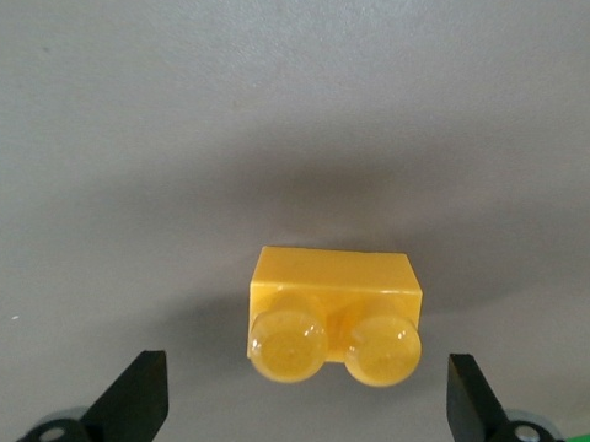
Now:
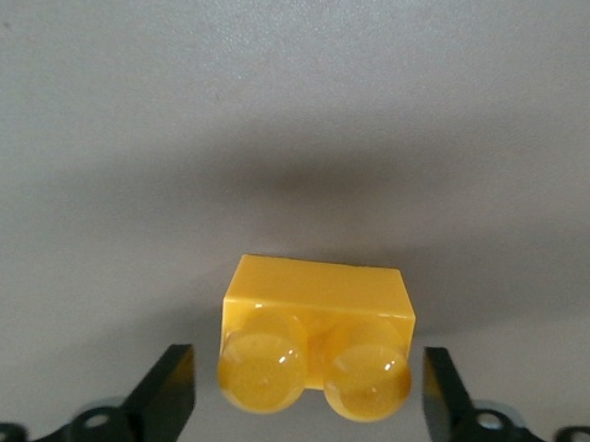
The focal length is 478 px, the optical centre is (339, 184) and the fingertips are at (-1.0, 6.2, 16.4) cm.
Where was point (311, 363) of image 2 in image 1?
[331, 337]
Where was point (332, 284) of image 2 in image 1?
[346, 268]
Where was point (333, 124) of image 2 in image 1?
[340, 124]
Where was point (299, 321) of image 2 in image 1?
[318, 299]
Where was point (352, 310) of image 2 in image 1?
[365, 289]
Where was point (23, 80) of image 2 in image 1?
[62, 97]
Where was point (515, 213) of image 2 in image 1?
[511, 197]
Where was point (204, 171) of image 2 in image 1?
[224, 172]
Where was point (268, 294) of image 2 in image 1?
[289, 278]
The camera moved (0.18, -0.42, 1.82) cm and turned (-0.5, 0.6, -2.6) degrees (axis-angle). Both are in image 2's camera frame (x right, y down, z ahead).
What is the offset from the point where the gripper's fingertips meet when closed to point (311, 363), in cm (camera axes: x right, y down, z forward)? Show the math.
Match in image 1: (331, 337)
Lens distortion: small
Corrected for the turn = (331, 337) rotated by (0.5, -0.6, 2.6) degrees = (319, 332)
Parallax in y = 332 - 363 = -31 px
Pixels from centre = 332 - 184 = 148 px
Depth = (focal length * move down - pixels from centre * move ahead) / parallax = (478 * (-0.42) - 148 * 1.82) / (-31) = (-200.76 - 269.36) / (-31) = -470.12 / (-31) = 15.2 cm
Right of the camera = (x - centre x) * depth / focal length = (311 - 339) * 15.2 / 478 = -0.9 cm
Down from the camera = (y - centre y) * depth / focal length = (363 - 184) * 15.2 / 478 = 5.7 cm
From the fingertips = (right, down, depth) - fingertips = (-0.9, 5.7, 15.2) - (-1.0, 6.2, 16.4) = (0.1, -0.5, -1.2) cm
Between the fingers? yes
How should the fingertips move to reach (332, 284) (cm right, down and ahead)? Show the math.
Match in image 1: (346, 268)
Lens distortion: small
Corrected for the turn = (346, 268) rotated by (0.5, -0.6, 2.6) degrees = (337, 264)
Parallax in y = 264 - 284 = -20 px
Pixels from centre = 264 - 184 = 80 px
Depth = (focal length * move down - pixels from centre * move ahead) / parallax = (478 * (-0.42) - 80 * 1.82) / (-20) = (-200.76 - 145.6) / (-20) = -346.36 / (-20) = 17.3 cm
Right of the camera = (x - centre x) * depth / focal length = (332 - 339) * 17.3 / 478 = -0.3 cm
Down from the camera = (y - centre y) * depth / focal length = (284 - 184) * 17.3 / 478 = 3.6 cm
From the fingertips = (right, down, depth) - fingertips = (-0.3, 3.6, 17.3) - (-1.0, 6.2, 16.4) = (0.7, -2.6, 0.9) cm
Between the fingers? no
